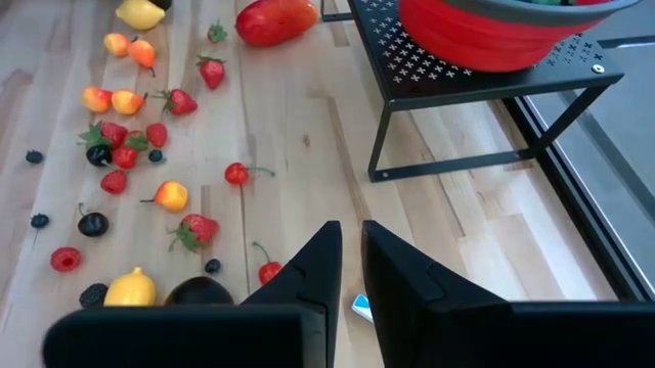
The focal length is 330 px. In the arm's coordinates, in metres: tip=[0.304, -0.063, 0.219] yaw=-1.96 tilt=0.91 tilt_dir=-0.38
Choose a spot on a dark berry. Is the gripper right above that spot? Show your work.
Dark berry: at (92, 296)
Going straight down, the gripper lands at: (339, 334)
Error right in the image ≈ -0.220 m
Error up in the image ≈ 0.025 m
Image right, in the arm's axes = (cos(yaw), sin(yaw)) = (cos(-1.96), sin(-1.96)) = (-0.379, -0.925)
Image up, in the arm's axes = (-sin(yaw), cos(yaw)) = (0.925, -0.379)
Move = error right × image right + error up × image up = -0.220 × (-0.379, -0.925) + 0.025 × (0.925, -0.379) = (0.107, 0.194) m
New position = tip + move = (0.304, -0.063) + (0.107, 0.194) = (0.411, 0.131) m
Distance to move = √(0.107² + 0.194²) = 0.222 m
Lined up (within 0.02 m)? 0.222 ≥ 0.02, so no
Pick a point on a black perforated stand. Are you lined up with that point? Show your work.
Black perforated stand: at (422, 83)
Going straight down, the gripper lands at: (339, 334)
Error right in the image ≈ 0.068 m
Error up in the image ≈ 0.174 m
Image right, in the arm's axes = (cos(yaw), sin(yaw)) = (cos(-1.96), sin(-1.96)) = (-0.379, -0.925)
Image up, in the arm's axes = (-sin(yaw), cos(yaw)) = (0.925, -0.379)
Move = error right × image right + error up × image up = 0.068 × (-0.379, -0.925) + 0.174 × (0.925, -0.379) = (0.135, -0.129) m
New position = tip + move = (0.304, -0.063) + (0.135, -0.129) = (0.439, -0.192) m
Distance to move = √(0.135² + (-0.129)²) = 0.187 m
Lined up (within 0.02 m)? 0.187 ≥ 0.02, so no
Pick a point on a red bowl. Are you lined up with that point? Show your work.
Red bowl: at (487, 35)
Going straight down, the gripper lands at: (339, 334)
Error right in the image ≈ 0.100 m
Error up in the image ≈ 0.164 m
Image right, in the arm's axes = (cos(yaw), sin(yaw)) = (cos(-1.96), sin(-1.96)) = (-0.379, -0.925)
Image up, in the arm's axes = (-sin(yaw), cos(yaw)) = (0.925, -0.379)
Move = error right × image right + error up × image up = 0.100 × (-0.379, -0.925) + 0.164 × (0.925, -0.379) = (0.114, -0.155) m
New position = tip + move = (0.304, -0.063) + (0.114, -0.155) = (0.418, -0.218) m
Distance to move = √(0.114² + (-0.155)²) = 0.192 m
Lined up (within 0.02 m)? 0.192 ≥ 0.02, so no
